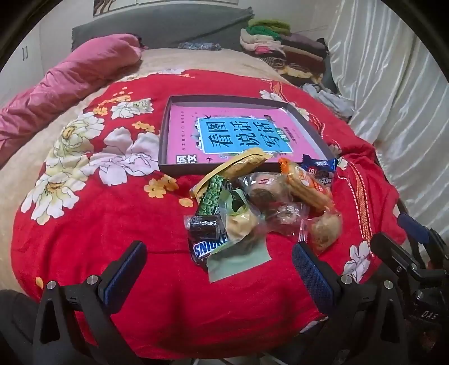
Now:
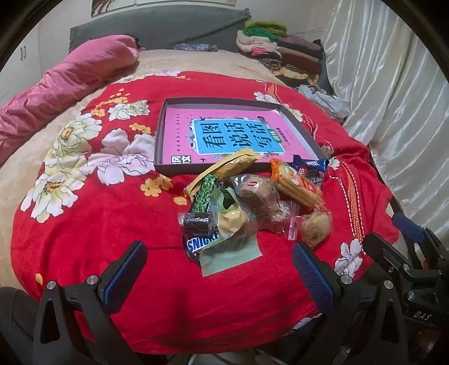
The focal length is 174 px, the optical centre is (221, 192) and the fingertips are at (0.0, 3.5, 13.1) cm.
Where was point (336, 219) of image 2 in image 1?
[345, 221]
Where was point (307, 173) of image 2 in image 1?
[316, 174]
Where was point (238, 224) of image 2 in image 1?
[248, 228]
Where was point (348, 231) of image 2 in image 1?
[357, 233]
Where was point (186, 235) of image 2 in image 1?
[192, 238]
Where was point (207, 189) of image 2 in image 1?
[214, 190]
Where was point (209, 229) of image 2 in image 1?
[216, 233]
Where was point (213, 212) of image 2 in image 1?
[221, 215]
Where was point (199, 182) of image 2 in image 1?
[205, 182]
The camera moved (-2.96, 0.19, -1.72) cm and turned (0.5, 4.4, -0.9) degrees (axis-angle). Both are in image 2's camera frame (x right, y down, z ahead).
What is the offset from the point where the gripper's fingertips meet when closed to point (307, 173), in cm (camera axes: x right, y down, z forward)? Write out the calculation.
Match in image 1: (316, 174)
Lens distortion: too large to triangulate
Depth by eye ≈ 24.2 cm
Right of the camera ≈ 13.2 cm
Down from the camera ≈ -2.8 cm
From the fingertips = (right, down, depth) - fingertips = (13.2, -2.8, 24.2) - (0.0, 3.5, 13.1) = (13.2, -6.3, 11.1) cm
Would closing now pinch that exact spot? no
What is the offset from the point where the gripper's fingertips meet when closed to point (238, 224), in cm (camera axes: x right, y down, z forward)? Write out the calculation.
Match in image 1: (248, 228)
Lens distortion: small
Corrected for the turn = (248, 228) rotated by (-0.5, -4.4, 0.9) degrees = (234, 230)
Shift in y = 230 - 224 = 6 px, too small to triangulate
Depth by eye ≈ 17.5 cm
Right of the camera = (x - centre x) · depth / focal length = (238 - 221) · 17.5 / 174 = 1.7 cm
Down from the camera = (y - centre y) · depth / focal length = (224 - 192) · 17.5 / 174 = 3.2 cm
From the fingertips = (right, down, depth) - fingertips = (1.7, 3.2, 17.5) - (0.0, 3.5, 13.1) = (1.7, -0.3, 4.4) cm
Would closing now pinch that exact spot? no
